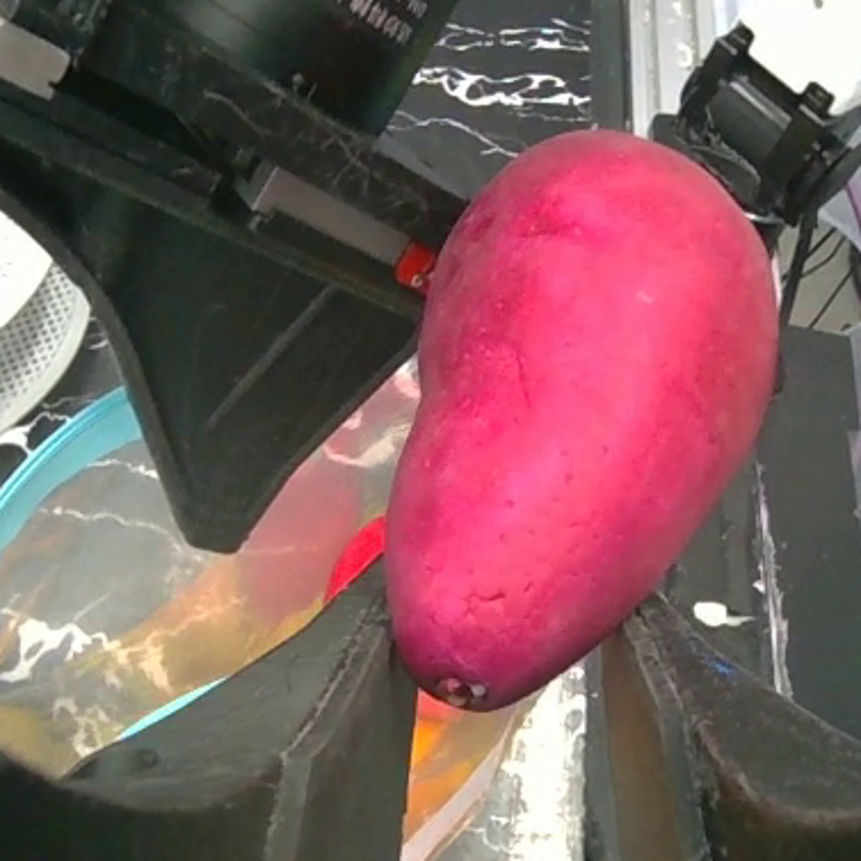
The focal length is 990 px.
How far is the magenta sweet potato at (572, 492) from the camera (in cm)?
12.3
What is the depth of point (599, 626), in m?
0.112
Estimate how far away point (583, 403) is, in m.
0.110
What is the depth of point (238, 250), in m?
0.179
